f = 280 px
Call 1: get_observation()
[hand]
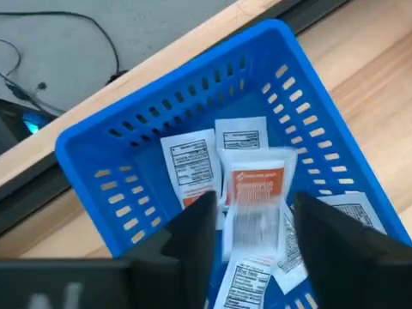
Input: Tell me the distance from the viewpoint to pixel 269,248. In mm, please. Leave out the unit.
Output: 157
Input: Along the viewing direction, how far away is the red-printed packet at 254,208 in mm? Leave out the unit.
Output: 152
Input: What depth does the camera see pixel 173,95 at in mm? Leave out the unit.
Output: 130
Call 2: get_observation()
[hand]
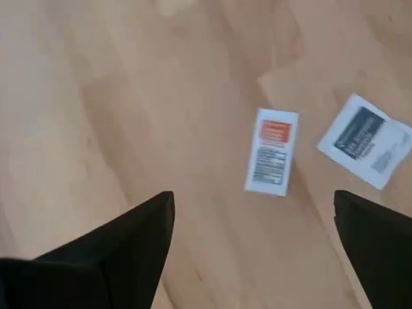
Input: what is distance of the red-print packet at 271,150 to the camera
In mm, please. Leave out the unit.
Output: 212
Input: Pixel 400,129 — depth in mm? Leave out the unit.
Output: 190
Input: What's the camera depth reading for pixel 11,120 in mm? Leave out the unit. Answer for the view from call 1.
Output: 560
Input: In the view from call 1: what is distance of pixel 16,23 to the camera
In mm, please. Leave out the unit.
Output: 1055
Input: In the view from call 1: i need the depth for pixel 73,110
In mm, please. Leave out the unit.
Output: 177
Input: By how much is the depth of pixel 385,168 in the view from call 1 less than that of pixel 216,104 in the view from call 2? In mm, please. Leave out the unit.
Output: 54
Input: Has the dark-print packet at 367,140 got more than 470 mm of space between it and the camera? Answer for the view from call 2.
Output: Nope.
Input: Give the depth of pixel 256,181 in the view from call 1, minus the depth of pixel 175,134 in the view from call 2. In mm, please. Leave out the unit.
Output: -84
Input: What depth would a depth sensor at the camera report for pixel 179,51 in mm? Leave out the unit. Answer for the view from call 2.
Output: 231
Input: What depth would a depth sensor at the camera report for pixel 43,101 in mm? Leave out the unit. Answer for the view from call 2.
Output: 259
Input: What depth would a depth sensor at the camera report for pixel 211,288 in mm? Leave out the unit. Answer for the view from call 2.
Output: 221
